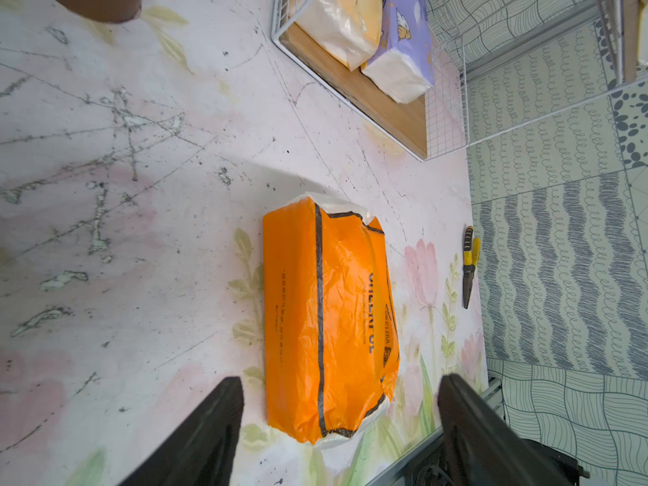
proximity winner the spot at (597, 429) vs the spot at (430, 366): spot at (430, 366)
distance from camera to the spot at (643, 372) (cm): 43.9
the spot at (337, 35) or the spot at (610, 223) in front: spot at (337, 35)
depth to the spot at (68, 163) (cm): 16.1
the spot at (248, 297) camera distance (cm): 22.2
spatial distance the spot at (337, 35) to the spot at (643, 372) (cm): 69.4
